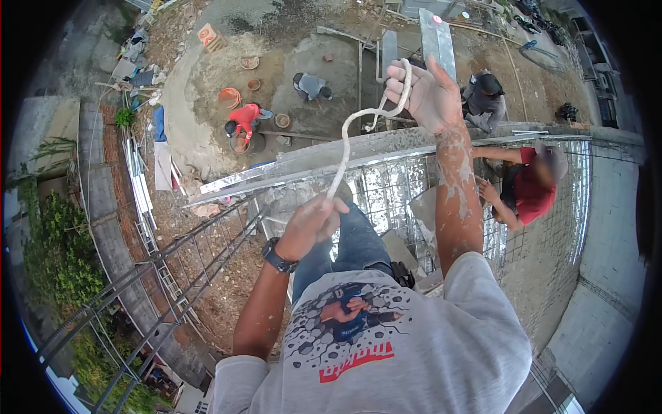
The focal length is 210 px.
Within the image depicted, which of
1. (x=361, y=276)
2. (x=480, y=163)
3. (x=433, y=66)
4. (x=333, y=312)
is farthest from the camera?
(x=480, y=163)

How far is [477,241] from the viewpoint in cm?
31.1

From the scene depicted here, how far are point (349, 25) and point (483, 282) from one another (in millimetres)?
5675

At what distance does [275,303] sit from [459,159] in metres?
0.409

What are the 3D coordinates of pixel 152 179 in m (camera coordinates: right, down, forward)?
(-4.801, -0.839, 4.148)

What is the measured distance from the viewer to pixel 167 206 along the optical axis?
4331mm

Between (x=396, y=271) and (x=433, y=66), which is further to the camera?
(x=396, y=271)

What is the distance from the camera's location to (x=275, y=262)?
0.347 m

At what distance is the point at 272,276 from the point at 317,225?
0.123m

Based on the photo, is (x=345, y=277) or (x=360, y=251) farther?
(x=360, y=251)

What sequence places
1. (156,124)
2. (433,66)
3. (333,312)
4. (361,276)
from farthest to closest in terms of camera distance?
(156,124) > (361,276) > (333,312) > (433,66)

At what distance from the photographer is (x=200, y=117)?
3.395 m

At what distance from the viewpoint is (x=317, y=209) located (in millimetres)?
338

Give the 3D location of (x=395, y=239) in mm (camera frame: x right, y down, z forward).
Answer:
(453, 198, 1431)

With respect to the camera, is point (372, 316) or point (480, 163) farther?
point (480, 163)

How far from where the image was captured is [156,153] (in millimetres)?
3825

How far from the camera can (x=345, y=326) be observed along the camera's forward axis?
297 millimetres

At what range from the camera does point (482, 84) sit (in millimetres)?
1124

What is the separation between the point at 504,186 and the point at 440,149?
57.05 inches

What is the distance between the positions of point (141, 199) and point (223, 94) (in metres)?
3.727

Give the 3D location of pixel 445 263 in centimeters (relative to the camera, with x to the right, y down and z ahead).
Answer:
(21.4, 9.8, 34.7)

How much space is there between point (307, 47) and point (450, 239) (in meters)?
5.004

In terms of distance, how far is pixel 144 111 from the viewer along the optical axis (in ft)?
11.744
